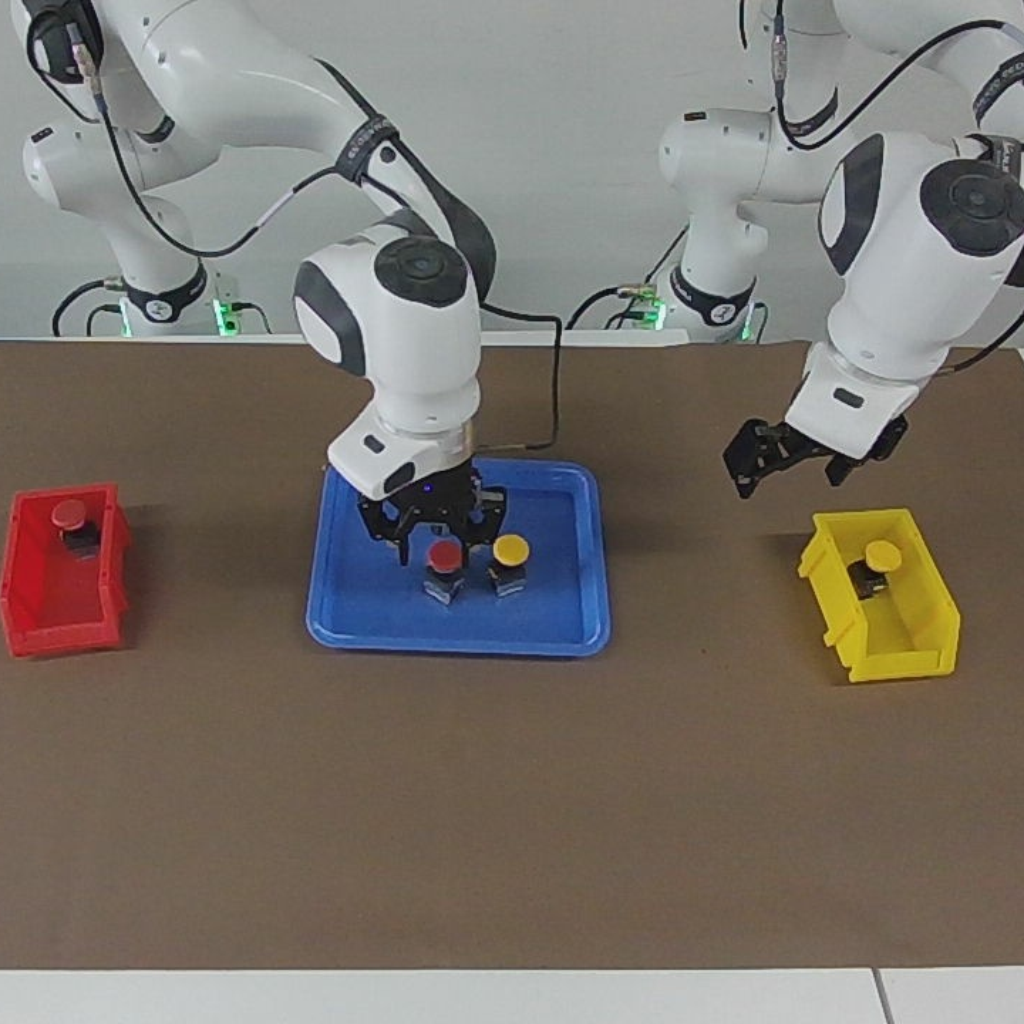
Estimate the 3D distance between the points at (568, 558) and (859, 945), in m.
0.47
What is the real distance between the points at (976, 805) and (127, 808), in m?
0.84
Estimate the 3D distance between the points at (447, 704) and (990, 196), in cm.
64.8
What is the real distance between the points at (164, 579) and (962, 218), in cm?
83.8
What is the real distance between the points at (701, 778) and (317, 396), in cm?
67.0
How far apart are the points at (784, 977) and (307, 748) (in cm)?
48.9
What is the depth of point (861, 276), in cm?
60.9
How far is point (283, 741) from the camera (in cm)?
90.1
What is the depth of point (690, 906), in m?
0.81
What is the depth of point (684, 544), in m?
1.05
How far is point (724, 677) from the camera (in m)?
0.95
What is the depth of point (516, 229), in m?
1.84
